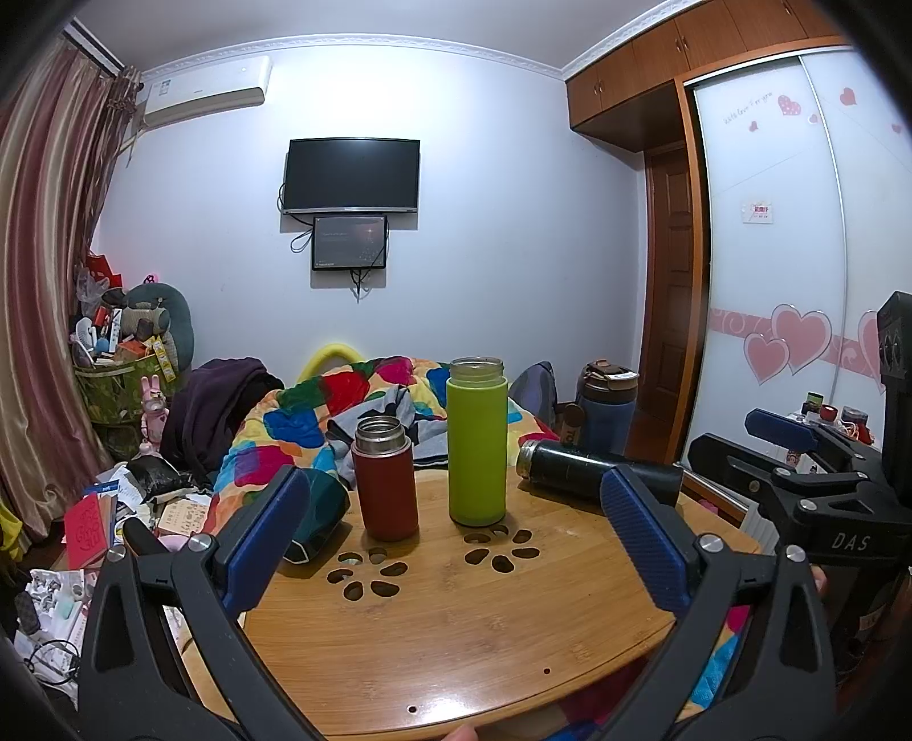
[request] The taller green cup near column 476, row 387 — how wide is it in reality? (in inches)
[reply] 2.3
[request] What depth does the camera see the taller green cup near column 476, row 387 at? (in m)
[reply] 0.331
